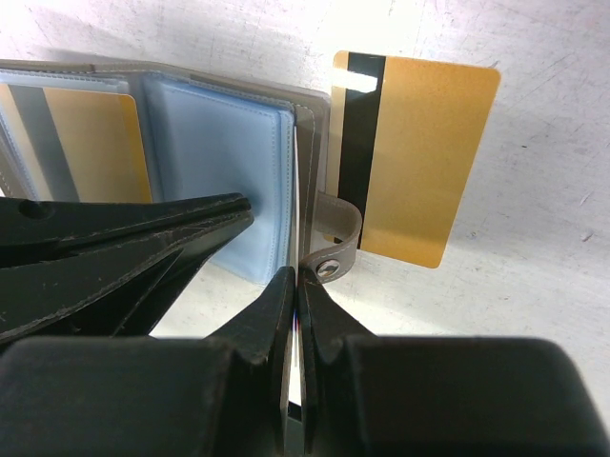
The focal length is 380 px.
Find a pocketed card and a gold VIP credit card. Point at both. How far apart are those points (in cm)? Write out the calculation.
Pocketed card: at (74, 140), depth ~ 16.5 cm
Gold VIP credit card: at (410, 116), depth ~ 13.1 cm
Offset in the image plane ~ 13.9 cm
Depth offset = 16.5 - 13.1 = 3.4 cm
Total distance = sqrt(offset in the image plane**2 + depth offset**2) = sqrt(13.9**2 + 3.4**2) = 14.3 cm
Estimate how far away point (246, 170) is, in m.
0.160
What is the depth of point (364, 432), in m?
0.029
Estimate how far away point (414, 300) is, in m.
0.182
